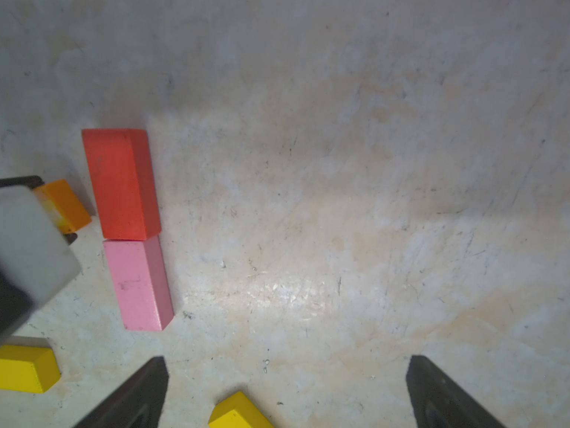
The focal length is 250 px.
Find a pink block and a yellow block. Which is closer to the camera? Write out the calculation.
Pink block: at (134, 258), depth ~ 15.3 cm
Yellow block: at (20, 368), depth ~ 19.0 cm
Comparison: 15.3 < 19.0
Closer to the camera: pink block
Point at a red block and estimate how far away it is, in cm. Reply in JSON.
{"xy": [117, 148], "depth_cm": 13.5}
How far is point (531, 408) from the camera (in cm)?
16.3
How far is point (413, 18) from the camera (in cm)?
11.6
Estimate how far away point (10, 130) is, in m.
0.16
